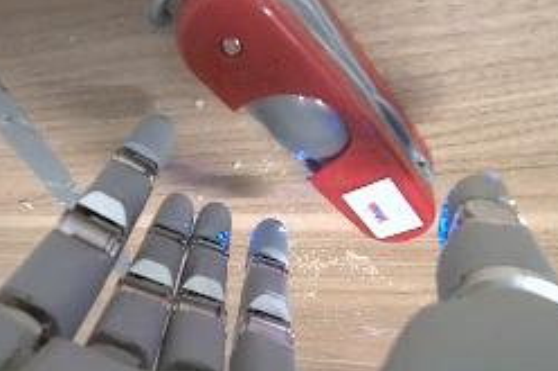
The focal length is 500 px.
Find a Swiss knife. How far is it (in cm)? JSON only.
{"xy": [300, 93], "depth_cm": 13.5}
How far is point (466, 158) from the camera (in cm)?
18.5
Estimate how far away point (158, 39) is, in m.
0.162
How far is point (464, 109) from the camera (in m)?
0.167
